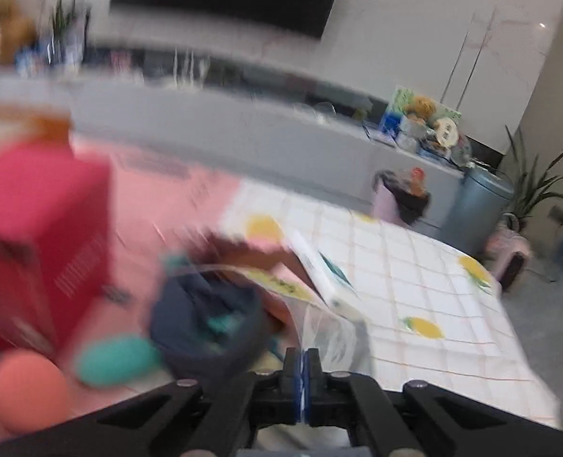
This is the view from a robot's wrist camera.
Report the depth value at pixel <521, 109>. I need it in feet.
5.2 ft

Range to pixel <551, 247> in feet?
6.4 ft

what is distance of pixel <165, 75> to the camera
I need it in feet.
5.9 ft

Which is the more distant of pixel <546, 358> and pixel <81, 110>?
pixel <81, 110>

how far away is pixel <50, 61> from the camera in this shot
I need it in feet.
5.5 ft

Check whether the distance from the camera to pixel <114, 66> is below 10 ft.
yes

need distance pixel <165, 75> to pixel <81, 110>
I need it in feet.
1.7 ft

